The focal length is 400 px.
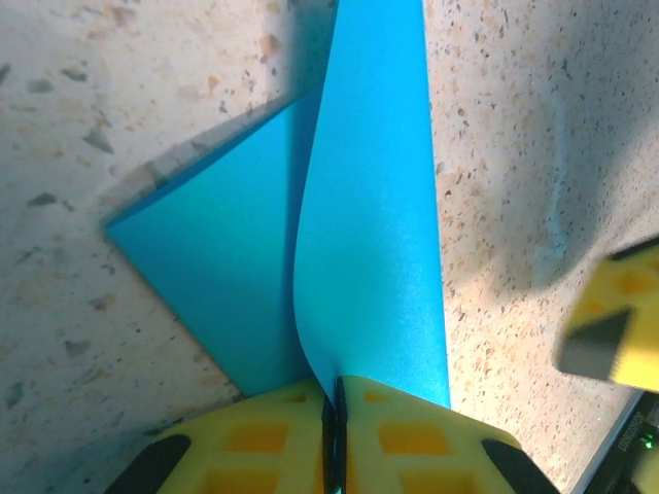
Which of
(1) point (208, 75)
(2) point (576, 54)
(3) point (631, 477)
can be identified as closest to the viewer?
(1) point (208, 75)

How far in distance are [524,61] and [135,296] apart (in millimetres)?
117

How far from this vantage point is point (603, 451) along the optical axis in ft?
1.065

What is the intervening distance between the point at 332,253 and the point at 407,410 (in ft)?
0.104

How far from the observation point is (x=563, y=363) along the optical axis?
0.396ft

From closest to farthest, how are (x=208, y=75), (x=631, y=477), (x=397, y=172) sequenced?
(x=208, y=75) → (x=397, y=172) → (x=631, y=477)

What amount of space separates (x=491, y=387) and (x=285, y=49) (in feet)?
0.462

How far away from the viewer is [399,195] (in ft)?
0.278

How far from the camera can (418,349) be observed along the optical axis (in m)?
0.098

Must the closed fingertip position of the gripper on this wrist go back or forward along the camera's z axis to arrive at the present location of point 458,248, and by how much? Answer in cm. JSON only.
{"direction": "forward", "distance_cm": 2.2}

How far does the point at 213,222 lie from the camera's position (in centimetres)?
6.4

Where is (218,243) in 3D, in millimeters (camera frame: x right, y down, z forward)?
(-18, 0, 65)

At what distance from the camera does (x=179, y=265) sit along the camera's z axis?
62 mm

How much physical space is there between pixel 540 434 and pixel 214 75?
23.0 centimetres

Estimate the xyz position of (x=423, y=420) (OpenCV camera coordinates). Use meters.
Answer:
(0.016, 0.030, 0.068)

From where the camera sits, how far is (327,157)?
73 mm

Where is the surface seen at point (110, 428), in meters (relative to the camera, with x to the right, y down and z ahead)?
(-0.035, 0.029, 0.064)

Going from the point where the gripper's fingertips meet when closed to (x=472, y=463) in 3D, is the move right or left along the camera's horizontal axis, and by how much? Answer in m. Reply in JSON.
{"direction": "right", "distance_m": 0.019}

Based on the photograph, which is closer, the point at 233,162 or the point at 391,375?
the point at 233,162

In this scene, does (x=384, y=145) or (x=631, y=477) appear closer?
(x=384, y=145)

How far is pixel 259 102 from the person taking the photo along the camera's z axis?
0.219ft

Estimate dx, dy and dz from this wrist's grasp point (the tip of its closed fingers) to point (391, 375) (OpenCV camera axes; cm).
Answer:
(1.4, -0.4, 0.2)

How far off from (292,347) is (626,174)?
0.645 feet

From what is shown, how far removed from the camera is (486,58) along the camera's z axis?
4.02 inches

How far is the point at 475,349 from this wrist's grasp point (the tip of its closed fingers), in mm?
65

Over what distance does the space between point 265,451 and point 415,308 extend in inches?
1.88

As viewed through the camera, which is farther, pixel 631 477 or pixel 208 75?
pixel 631 477
